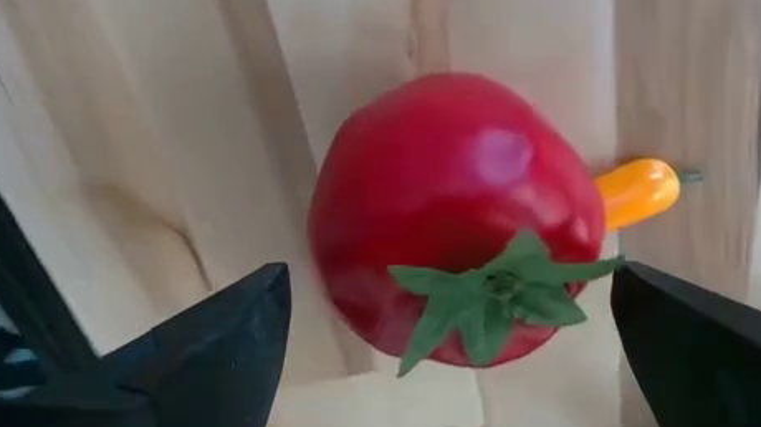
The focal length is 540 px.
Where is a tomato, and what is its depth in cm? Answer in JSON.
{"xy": [454, 184], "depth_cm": 10.1}
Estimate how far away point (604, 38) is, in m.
0.143
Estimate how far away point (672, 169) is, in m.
0.161
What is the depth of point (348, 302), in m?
0.113
